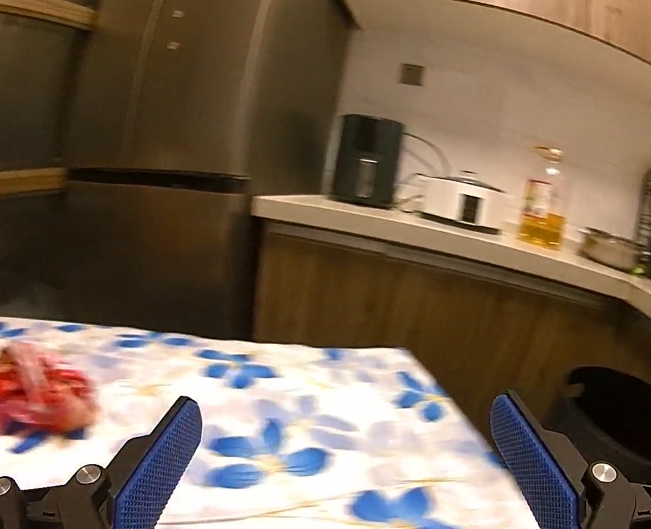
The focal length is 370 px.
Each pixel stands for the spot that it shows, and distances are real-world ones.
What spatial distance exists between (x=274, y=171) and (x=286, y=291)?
1.092 ft

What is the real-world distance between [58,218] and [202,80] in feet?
2.474

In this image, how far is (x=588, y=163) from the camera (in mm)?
1105

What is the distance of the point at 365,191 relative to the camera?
1.104 m

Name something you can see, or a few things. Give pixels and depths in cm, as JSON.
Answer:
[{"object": "floral tablecloth", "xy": [292, 456], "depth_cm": 26.9}]

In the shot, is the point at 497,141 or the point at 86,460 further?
the point at 497,141

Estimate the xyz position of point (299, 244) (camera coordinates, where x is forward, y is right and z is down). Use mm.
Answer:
(914, -65, -50)

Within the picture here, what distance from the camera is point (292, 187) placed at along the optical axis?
3.690ft

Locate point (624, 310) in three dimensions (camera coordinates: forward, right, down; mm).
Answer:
(675, 746, 96)

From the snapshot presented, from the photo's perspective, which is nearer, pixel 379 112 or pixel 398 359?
pixel 398 359

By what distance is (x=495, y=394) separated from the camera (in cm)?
83.2

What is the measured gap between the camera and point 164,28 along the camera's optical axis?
0.763 m

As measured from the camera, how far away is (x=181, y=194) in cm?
83.4

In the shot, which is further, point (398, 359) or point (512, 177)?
point (512, 177)

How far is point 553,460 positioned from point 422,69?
1.465 m

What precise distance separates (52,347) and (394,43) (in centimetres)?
146.5

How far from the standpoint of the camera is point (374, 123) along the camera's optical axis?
111.7cm

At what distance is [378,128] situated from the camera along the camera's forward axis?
3.681 feet
